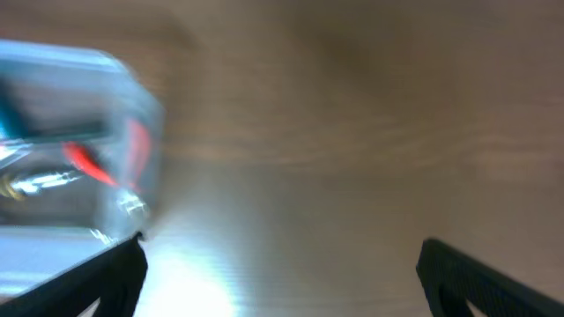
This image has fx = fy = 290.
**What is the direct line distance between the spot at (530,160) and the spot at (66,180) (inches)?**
~21 inches

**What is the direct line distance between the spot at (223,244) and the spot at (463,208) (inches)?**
~11 inches

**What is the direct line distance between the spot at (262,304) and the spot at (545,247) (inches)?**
~13 inches

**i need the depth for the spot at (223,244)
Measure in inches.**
~13 inches

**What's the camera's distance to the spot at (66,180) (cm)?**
~31 centimeters

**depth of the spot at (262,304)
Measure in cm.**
~32 centimeters

